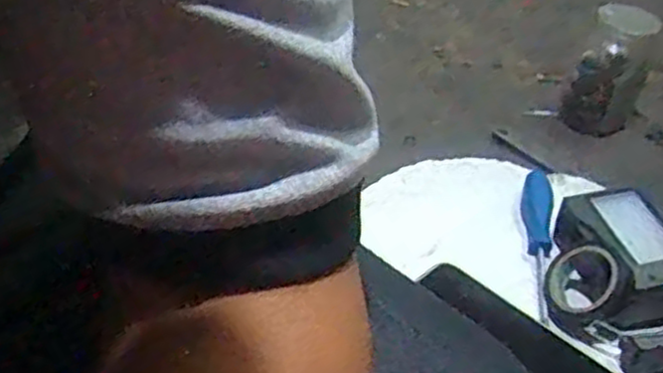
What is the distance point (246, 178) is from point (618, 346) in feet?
1.20

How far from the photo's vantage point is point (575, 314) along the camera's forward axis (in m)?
0.50

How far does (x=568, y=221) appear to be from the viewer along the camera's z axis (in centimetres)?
54.9

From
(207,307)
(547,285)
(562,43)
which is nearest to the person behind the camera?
(207,307)

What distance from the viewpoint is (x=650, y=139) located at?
44.14 inches

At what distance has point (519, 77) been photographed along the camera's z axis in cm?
120.2

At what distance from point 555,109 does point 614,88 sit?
11.9cm

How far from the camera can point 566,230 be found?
1.800ft

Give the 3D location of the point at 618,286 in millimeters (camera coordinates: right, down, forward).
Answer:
(188, 66, 504)

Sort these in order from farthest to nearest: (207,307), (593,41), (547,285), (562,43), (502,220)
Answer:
(562,43) > (593,41) > (502,220) > (547,285) > (207,307)

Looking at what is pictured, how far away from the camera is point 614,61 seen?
1.02 m

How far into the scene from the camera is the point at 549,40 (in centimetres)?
122.8

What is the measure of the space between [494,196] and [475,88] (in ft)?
2.22

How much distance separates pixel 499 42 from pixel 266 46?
1122 millimetres

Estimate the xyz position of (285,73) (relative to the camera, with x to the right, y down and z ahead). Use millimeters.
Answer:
(-11, -26, 176)

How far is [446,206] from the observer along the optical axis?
62.3 centimetres

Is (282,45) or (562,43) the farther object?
(562,43)

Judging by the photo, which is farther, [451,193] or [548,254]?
[451,193]

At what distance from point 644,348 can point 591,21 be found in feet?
2.23

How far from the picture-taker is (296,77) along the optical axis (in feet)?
0.59

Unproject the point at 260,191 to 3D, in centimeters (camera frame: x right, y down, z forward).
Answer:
(-1.7, 0.1, 18.6)

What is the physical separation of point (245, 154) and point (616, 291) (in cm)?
39.1

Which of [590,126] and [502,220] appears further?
[590,126]
